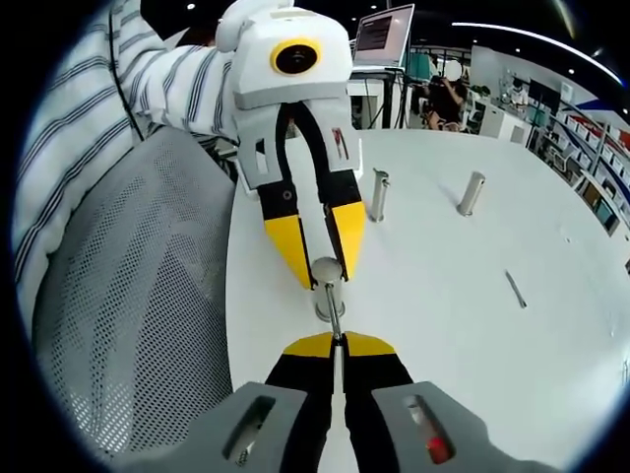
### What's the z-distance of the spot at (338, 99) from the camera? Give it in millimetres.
roughly 124 mm

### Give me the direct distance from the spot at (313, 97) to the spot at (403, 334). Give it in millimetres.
roughly 195 mm

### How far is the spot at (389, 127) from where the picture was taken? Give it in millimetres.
roughly 747 mm

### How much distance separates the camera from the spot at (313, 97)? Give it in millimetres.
roughly 117 mm

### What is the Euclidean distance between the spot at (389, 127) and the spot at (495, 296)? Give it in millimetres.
roughly 788 mm

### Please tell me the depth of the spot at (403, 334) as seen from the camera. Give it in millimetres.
roughly 158 mm

